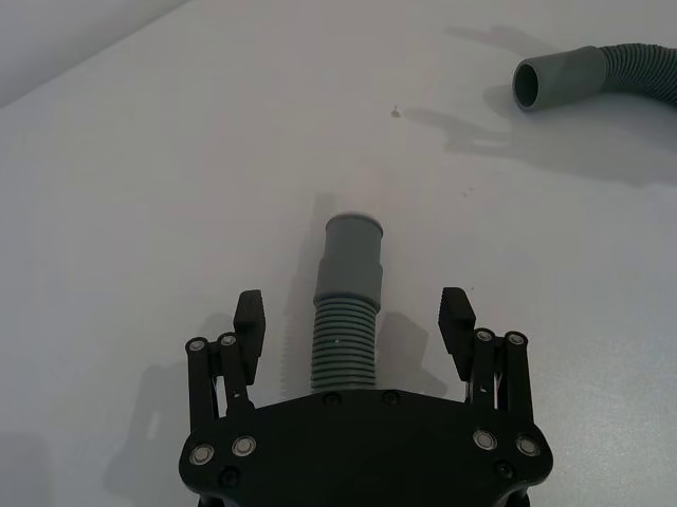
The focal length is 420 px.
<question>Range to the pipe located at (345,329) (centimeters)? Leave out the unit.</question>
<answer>15.2</answer>
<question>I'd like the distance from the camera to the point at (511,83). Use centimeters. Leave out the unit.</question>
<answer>26.9</answer>
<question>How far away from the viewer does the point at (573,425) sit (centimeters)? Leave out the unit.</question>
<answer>16.5</answer>
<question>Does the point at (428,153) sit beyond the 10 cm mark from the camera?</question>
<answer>Yes</answer>
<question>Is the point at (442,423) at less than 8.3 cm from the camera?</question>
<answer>No</answer>
